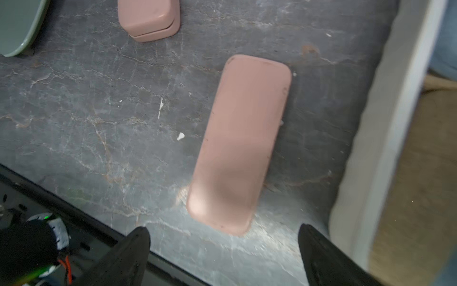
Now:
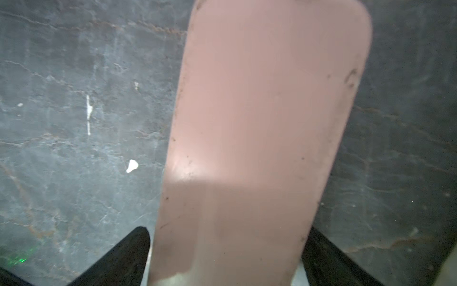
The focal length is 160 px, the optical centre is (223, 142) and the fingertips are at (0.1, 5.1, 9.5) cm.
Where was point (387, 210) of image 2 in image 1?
[315, 160]
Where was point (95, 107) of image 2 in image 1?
[165, 104]
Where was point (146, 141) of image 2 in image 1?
[191, 122]
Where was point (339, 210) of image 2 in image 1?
[291, 161]
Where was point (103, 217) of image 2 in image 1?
[157, 167]
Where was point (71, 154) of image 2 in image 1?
[145, 129]
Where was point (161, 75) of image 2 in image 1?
[203, 90]
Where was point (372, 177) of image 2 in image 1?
[307, 143]
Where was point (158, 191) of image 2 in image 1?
[193, 151]
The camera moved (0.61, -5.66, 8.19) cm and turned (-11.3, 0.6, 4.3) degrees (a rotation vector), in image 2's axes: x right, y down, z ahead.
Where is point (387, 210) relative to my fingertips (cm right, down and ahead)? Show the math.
Match in image 1: (315, 160)
Lens distortion: small
Without the rotation = (315, 160) rotated by (11.3, -0.6, -4.3) degrees = (313, 121)
Disparity in y = 121 - 210 = -89 px
Pixels from centre = 121 - 142 = -21 px
Depth = (focal length × move down - pixels from centre × move ahead) / disparity = (160 × (-5.66) - (-21) × 8.19) / (-89) = (-905.6 - (-171.99)) / (-89) = -733.61 / (-89) = 8.2 cm
Right of the camera ≈ 8.3 cm
Down from the camera ≈ 3.3 cm
Offset = (right, down, depth) - fingertips = (8.3, 3.3, 8.2) - (0.1, 5.1, 9.5) = (8.2, -1.8, -1.3) cm
If I closed now, would that point be between the fingertips? no
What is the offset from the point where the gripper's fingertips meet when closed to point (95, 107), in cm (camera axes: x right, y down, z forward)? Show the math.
Match in image 1: (165, 104)
Lens distortion: small
Without the rotation = (165, 104) rotated by (11.3, -0.6, -4.3) degrees = (155, 73)
Disparity in x = 155 - 95 = 60 px
Pixels from centre = 155 - 223 = -68 px
Depth = (focal length × move right - pixels from centre × move ahead) / disparity = (160 × 0.61 - (-68) × 8.19) / 60 = (97.6 - (-556.92)) / 60 = 654.52 / 60 = 10.9 cm
Right of the camera ≈ -8.8 cm
Down from the camera ≈ -2.2 cm
Offset = (right, down, depth) - fingertips = (-8.8, -2.2, 10.9) - (0.1, 5.1, 9.5) = (-8.9, -7.3, 1.4) cm
If I closed now, would that point be between the fingertips? no
